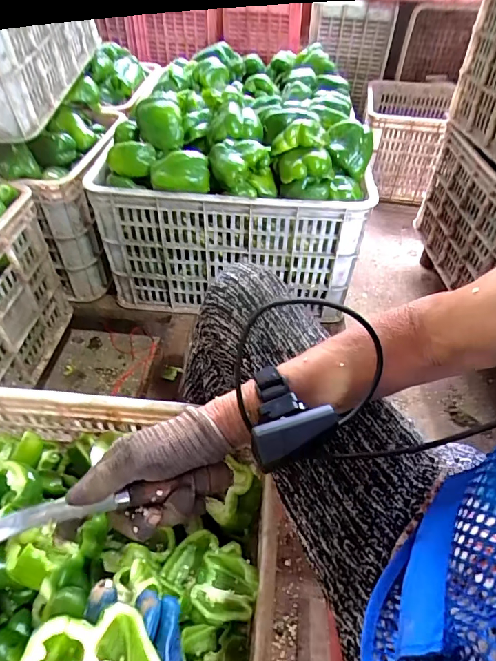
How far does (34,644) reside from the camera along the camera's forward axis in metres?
0.233

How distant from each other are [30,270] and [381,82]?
4.918 feet

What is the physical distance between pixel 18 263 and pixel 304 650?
2.423ft

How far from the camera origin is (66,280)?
0.883 metres

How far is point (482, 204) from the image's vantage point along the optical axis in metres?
0.858

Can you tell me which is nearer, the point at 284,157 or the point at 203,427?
the point at 203,427

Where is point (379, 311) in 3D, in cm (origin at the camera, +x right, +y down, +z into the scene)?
(35.8, -5.1, 113.4)

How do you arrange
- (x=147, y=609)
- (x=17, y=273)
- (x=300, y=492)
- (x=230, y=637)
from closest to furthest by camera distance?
(x=147, y=609) → (x=300, y=492) → (x=230, y=637) → (x=17, y=273)

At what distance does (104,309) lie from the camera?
0.909 m

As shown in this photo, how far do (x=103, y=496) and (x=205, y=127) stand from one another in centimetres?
63.3

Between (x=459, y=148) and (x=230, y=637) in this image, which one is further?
(x=459, y=148)

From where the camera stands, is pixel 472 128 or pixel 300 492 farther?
pixel 472 128

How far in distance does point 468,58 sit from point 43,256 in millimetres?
966

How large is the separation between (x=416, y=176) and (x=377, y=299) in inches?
22.69

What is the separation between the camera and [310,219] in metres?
0.723

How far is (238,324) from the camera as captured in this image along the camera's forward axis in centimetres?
43.2

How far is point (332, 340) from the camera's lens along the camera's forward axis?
370 mm

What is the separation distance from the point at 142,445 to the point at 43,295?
0.567 metres

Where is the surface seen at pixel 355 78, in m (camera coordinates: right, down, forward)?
(0.435, -1.023, 1.698)

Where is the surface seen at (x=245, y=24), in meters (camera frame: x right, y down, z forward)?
(-0.008, -0.984, 1.342)

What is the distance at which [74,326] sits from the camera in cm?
100.2

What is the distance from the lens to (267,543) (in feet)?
1.472

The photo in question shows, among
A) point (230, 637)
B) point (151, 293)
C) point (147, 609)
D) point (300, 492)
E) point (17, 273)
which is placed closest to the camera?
point (147, 609)
